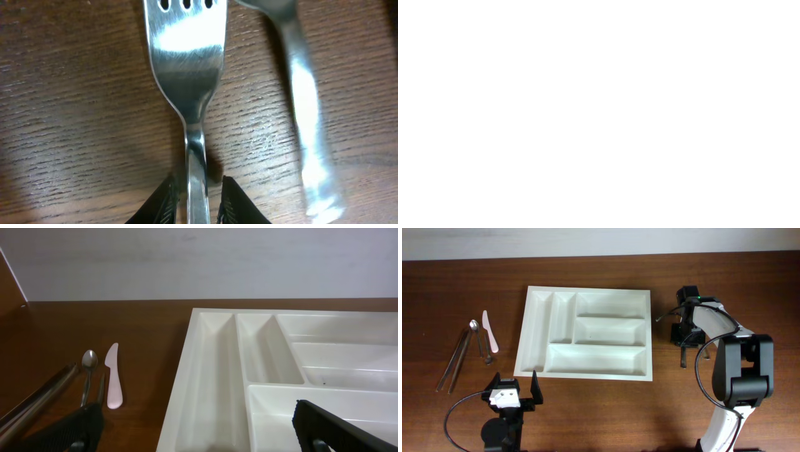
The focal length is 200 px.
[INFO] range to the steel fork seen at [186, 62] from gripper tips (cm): 5.8
